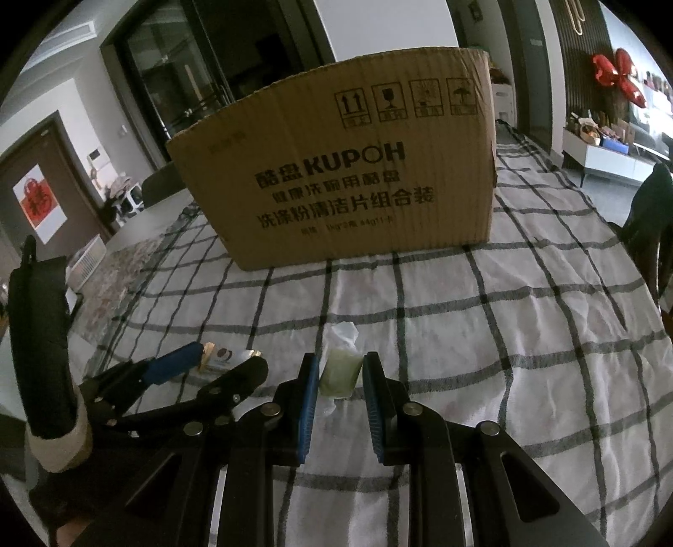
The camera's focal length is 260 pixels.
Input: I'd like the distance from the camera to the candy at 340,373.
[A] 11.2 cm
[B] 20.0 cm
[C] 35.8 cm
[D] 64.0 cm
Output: A
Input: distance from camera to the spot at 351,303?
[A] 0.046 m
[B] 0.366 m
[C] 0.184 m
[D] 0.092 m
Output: C
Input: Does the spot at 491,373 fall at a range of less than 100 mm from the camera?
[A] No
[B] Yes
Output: A
